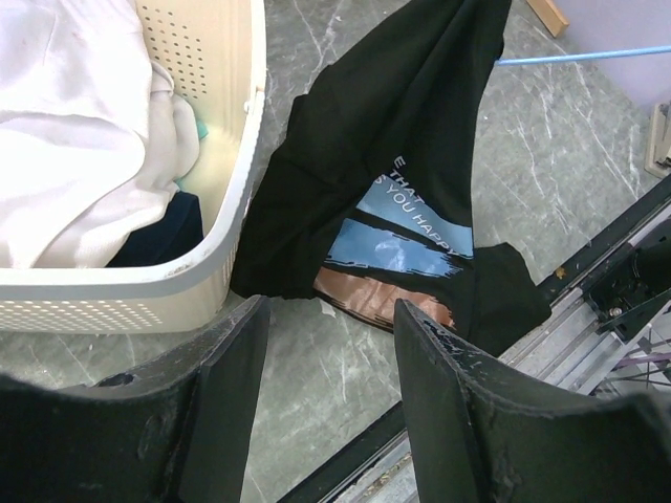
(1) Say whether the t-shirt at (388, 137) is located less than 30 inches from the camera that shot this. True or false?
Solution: true
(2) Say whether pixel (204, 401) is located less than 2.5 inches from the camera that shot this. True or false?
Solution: false
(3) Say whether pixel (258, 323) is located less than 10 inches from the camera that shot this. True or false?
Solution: true
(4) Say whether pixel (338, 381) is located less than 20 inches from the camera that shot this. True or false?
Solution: true
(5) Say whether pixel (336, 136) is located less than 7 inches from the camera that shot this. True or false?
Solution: false
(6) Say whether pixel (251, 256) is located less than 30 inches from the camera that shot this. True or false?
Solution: true
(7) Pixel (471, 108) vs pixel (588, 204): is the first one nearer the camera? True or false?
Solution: true
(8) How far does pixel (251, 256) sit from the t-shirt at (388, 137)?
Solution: 6.4 inches
